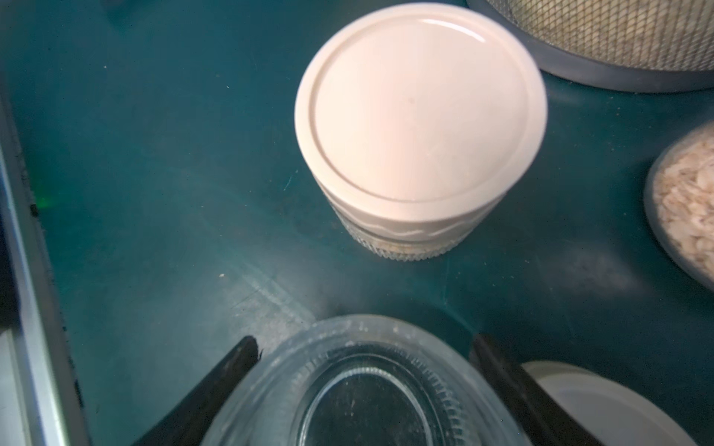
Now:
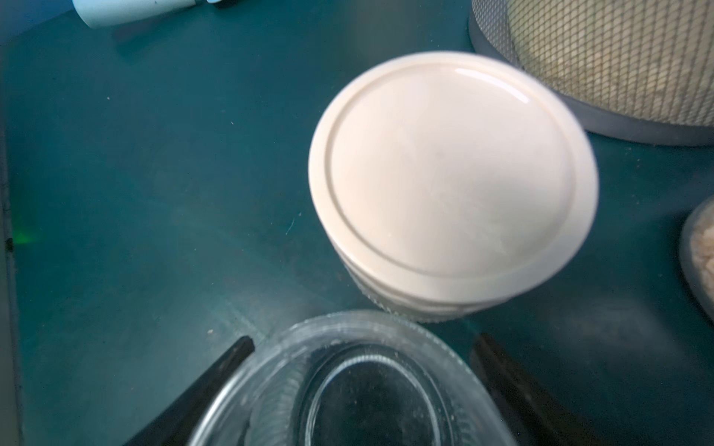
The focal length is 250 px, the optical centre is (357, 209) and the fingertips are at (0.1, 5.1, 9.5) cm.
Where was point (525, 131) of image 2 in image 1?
[489, 75]
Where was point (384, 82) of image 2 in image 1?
[363, 35]
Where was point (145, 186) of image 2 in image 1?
[150, 150]
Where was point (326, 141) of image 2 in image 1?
[310, 95]
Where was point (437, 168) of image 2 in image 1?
[410, 113]
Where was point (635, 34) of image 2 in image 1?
out of view
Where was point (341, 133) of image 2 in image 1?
[324, 87]
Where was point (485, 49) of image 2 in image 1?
[477, 4]
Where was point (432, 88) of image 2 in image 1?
[404, 39]
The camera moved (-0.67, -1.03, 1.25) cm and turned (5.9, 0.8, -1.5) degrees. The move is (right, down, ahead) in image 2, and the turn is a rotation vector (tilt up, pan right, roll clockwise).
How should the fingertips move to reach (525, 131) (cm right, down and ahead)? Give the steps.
Match in image 1: (489, 75)
Lens distortion: small
Without the rotation = (489, 75) rotated by (-5.9, -0.8, 1.5) degrees = (481, 111)
Shift in x = 481 - 525 = -44 px
Pixels from centre = 481 - 357 = 124 px
Depth = (focal length × move right - pixels from centre × move ahead) / shift = (250 × (-0.67) - 124 × 1.25) / (-44) = (-167.5 - 155) / (-44) = -322.5 / (-44) = 7.3 cm
Right of the camera ≈ 4.9 cm
Down from the camera ≈ -2.1 cm
From the fingertips = (right, down, depth) - fingertips = (4.9, -2.1, 7.3) - (0.1, 5.1, 9.5) = (4.8, -7.2, -2.2) cm
Would the fingertips close on that exact spot? no
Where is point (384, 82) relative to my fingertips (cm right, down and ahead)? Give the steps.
Match in image 1: (363, 35)
Lens distortion: small
Without the rotation = (363, 35) rotated by (-5.9, -0.8, 1.5) degrees = (363, 71)
Shift in x = 363 - 384 = -21 px
Pixels from centre = 363 - 357 = 6 px
Depth = (focal length × move right - pixels from centre × move ahead) / shift = (250 × (-0.67) - 6 × 1.25) / (-21) = (-167.5 - 7.5) / (-21) = -175 / (-21) = 8.3 cm
Right of the camera ≈ 0.9 cm
Down from the camera ≈ -4.0 cm
From the fingertips = (right, down, depth) - fingertips = (0.9, -4.0, 8.3) - (0.1, 5.1, 9.5) = (0.8, -9.1, -1.2) cm
Would the fingertips close on that exact spot? no
